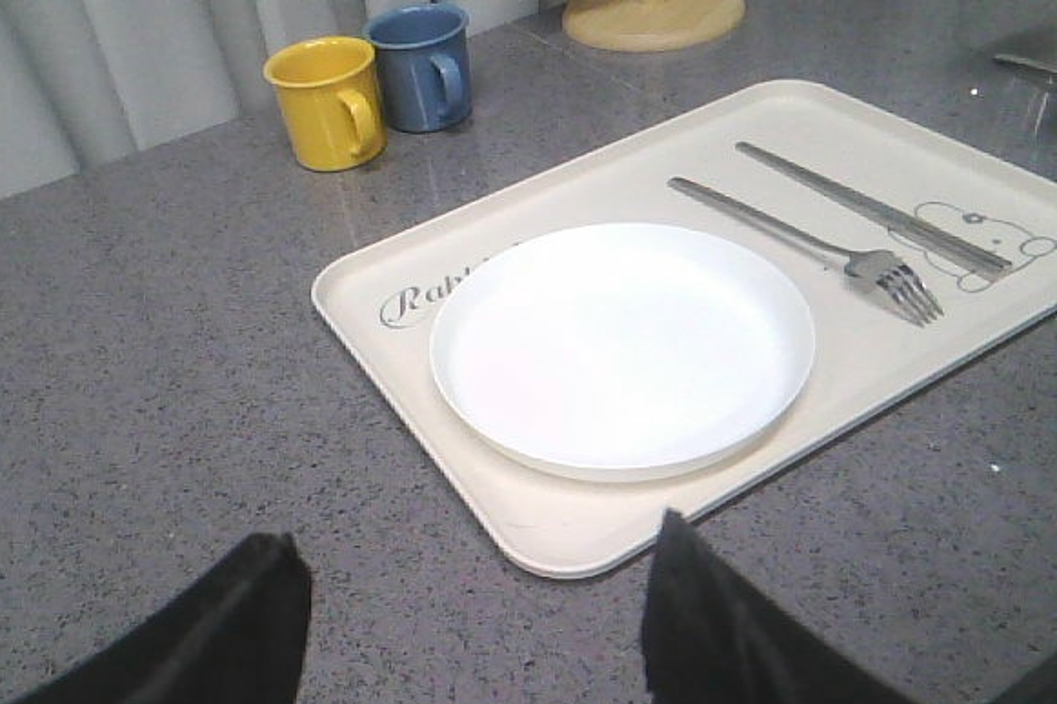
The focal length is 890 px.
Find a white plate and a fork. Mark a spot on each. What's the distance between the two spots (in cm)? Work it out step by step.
White plate: at (610, 353), depth ≈ 44.4 cm
Fork: at (877, 268), depth ≈ 45.8 cm
Gap across the image ≈ 14.5 cm
Depth gap = 45.8 - 44.4 = 1.4 cm
Total distance = √(gap across the image² + depth gap²) = √(14.5² + 1.4²) = 14.6 cm
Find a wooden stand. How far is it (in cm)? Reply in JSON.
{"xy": [643, 31], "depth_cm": 71.5}
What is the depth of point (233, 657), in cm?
9.4
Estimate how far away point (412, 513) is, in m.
0.39
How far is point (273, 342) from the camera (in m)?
0.49
